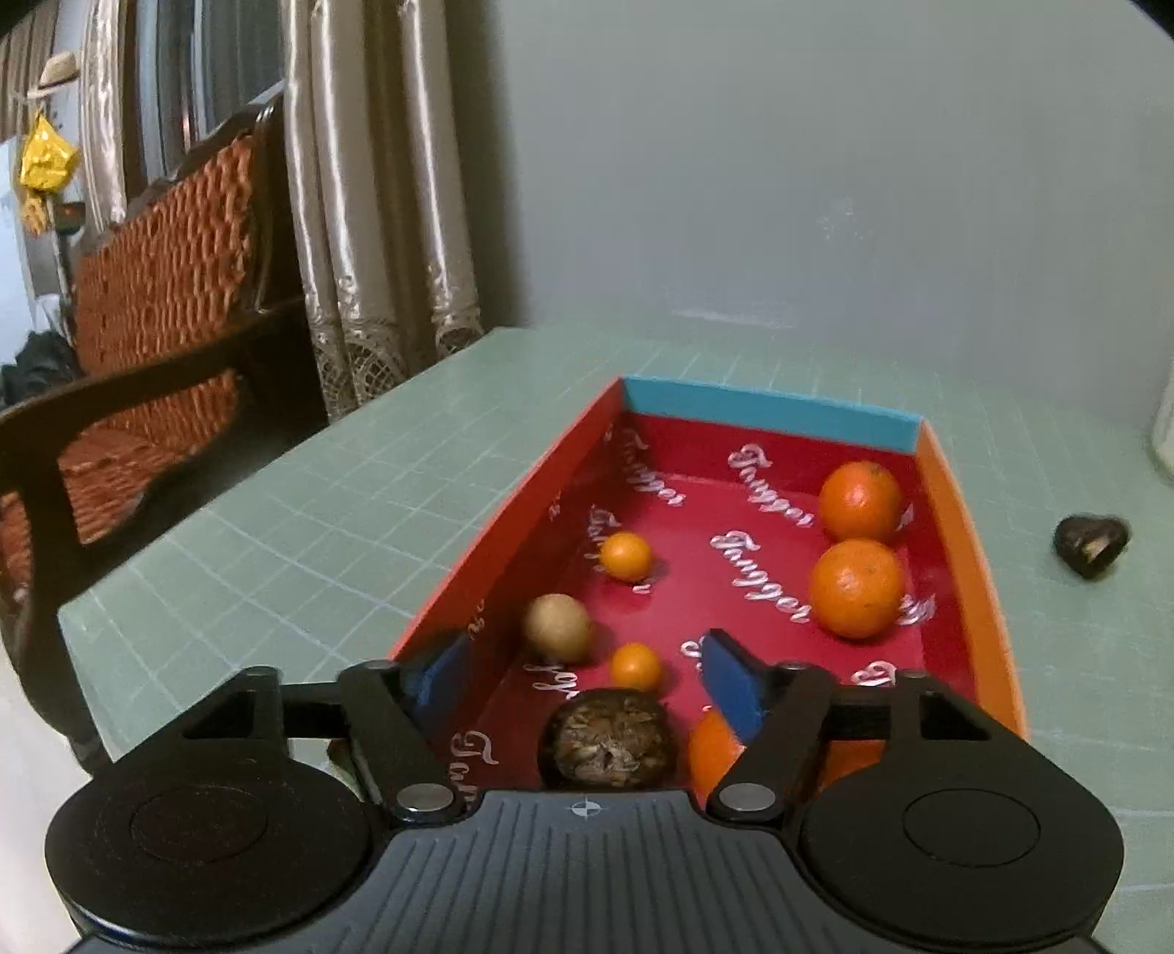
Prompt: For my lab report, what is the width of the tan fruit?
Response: 0.026 m

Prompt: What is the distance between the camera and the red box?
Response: 0.161 m

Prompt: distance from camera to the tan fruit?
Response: 0.191 m

